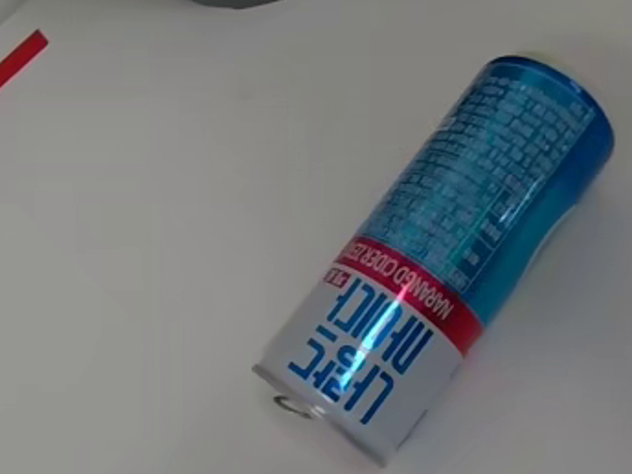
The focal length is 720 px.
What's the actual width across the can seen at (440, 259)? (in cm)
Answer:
The span of the can seen at (440, 259) from edge to edge is 5.0 centimeters.
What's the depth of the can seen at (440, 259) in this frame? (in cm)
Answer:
The camera's distance to the can seen at (440, 259) comes out to 21.1 centimeters.
